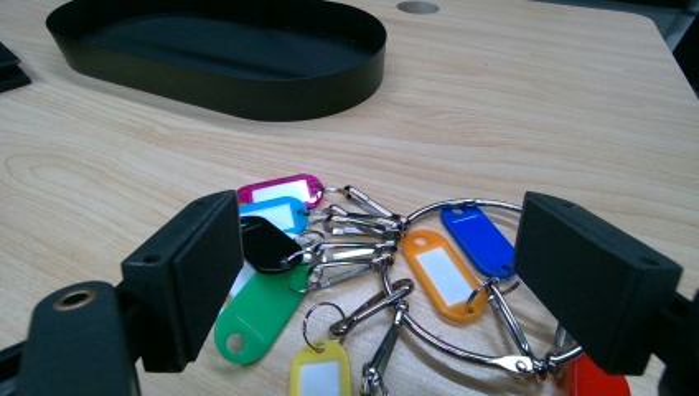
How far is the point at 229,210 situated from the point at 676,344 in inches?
3.63

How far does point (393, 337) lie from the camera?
13.0 cm

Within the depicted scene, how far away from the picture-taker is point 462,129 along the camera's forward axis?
0.237 metres

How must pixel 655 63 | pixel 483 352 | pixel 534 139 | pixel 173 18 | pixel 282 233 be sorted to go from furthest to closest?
pixel 173 18 → pixel 655 63 → pixel 534 139 → pixel 282 233 → pixel 483 352

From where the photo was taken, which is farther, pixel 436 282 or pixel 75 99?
pixel 75 99

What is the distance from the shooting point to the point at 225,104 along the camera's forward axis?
0.240 meters

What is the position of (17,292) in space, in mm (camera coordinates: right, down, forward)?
(-138, 40, 148)

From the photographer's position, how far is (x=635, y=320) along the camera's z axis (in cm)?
6.5

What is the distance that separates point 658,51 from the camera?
334mm

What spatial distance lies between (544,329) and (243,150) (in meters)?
0.180

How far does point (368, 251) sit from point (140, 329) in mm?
105

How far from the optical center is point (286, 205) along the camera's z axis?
17.5 cm

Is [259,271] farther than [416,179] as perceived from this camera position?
No

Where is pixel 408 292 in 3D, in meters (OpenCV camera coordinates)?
(0.023, 0.038, 0.142)

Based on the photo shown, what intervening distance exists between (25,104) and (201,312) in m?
0.283

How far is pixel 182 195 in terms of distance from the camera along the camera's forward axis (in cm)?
19.0

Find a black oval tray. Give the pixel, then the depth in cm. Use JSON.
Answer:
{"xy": [248, 94], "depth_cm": 22.9}

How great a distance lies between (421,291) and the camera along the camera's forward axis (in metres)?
0.150

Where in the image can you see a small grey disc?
[417, 7]
